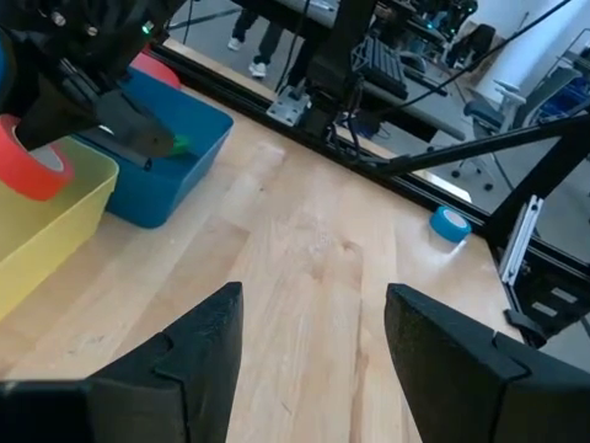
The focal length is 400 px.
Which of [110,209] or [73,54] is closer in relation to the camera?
[73,54]

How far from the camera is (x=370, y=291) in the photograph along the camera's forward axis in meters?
0.456

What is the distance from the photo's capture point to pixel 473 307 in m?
0.525

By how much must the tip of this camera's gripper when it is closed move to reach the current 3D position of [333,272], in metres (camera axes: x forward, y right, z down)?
(0.344, 0.039, 0.038)

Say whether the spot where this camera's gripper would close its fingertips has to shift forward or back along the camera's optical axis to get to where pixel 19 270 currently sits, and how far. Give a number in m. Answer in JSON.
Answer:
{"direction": "forward", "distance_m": 0.128}

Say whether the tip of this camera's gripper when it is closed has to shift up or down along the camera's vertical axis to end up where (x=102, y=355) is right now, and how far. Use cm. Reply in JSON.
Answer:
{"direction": "down", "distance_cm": 7.3}

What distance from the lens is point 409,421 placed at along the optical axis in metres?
0.342

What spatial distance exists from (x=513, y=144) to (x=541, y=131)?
0.040 m

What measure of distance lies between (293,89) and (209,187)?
39.7 centimetres

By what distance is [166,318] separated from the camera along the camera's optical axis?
314mm

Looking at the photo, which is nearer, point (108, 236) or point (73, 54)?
point (73, 54)

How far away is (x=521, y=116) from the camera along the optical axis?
3759 mm

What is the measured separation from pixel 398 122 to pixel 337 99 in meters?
0.335

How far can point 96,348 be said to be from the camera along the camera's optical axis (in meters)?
0.270

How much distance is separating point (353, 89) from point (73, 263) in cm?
49.3

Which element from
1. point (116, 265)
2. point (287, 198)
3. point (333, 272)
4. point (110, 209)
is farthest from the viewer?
point (287, 198)

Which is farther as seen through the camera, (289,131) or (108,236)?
(289,131)

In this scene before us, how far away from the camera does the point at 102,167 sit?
1.076ft

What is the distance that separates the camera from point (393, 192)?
692 millimetres

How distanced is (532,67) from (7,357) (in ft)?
15.047

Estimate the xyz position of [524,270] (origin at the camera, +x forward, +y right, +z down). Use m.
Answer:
(0.721, 0.405, 0.086)

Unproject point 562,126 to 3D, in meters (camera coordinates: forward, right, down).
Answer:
(0.597, 0.389, -0.139)

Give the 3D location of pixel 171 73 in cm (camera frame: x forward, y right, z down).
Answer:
(61.2, -19.3, -23.1)

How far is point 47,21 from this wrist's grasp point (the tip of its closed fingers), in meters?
0.225

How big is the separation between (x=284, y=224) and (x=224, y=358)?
0.401 m

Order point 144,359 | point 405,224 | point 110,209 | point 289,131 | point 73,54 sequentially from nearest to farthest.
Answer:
point 144,359 < point 73,54 < point 110,209 < point 405,224 < point 289,131

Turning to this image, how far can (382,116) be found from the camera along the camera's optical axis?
3.091 feet
